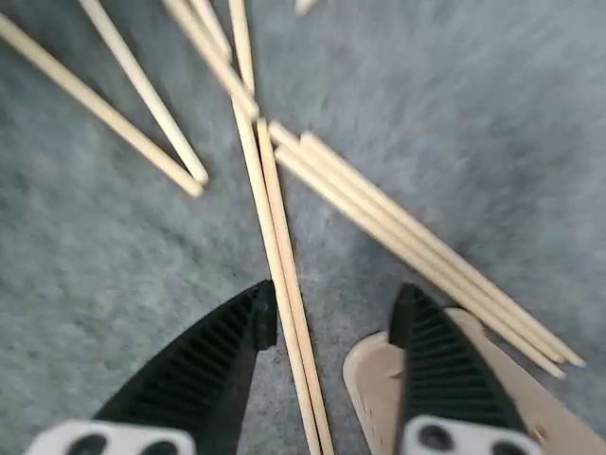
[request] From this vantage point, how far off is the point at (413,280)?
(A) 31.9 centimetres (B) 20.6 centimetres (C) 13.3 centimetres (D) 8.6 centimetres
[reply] (B)
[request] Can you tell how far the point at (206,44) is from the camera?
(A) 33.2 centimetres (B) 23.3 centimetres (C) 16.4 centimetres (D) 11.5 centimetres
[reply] (C)
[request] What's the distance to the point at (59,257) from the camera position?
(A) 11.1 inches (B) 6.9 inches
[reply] (B)
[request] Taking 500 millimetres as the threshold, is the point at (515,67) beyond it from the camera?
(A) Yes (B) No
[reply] (B)
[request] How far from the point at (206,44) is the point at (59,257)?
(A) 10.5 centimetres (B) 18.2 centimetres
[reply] (A)
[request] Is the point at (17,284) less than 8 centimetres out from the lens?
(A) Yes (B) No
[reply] (B)
